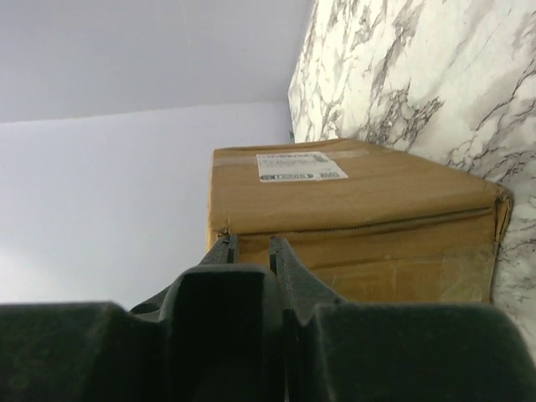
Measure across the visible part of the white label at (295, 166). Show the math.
Physical span ≈ 8.1 cm
Edge pixels: (258, 168), (337, 165)
Apparent span = √((337 - 258)² + (168 - 165)²) = 79 px
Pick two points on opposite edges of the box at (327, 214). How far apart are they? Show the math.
Physical span ≈ 23.2 cm
Edge pixels: (210, 187), (496, 254)
Apparent span = √((496 - 210)² + (254 - 187)²) = 294 px
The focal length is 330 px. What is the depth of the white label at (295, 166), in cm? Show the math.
Depth = focal length × physical span / apparent span = 330 × 8.1 / 79 = 33.8 cm
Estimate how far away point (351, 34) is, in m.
0.450
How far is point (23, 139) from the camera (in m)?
0.835
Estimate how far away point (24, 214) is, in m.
0.797
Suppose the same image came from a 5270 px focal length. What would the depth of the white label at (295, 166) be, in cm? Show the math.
Depth = focal length × physical span / apparent span = 5270 × 8.1 / 79 = 540.3 cm
